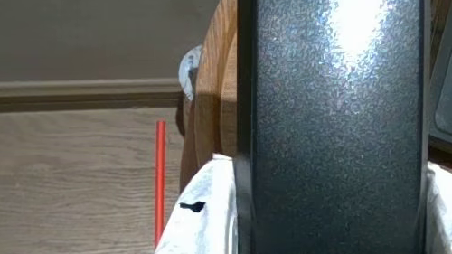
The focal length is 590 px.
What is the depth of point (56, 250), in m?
0.909
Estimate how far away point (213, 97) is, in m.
0.344
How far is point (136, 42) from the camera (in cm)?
80.6
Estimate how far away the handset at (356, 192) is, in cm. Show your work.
Actual size ~ 2.6 cm
Opposite edges: (252, 192), (421, 192)
Size in pixels = 421 - 252 = 169 px
Distance from the camera = focal length * actual size / size in pixels = 590 * 2.6 / 169 = 9.1 cm
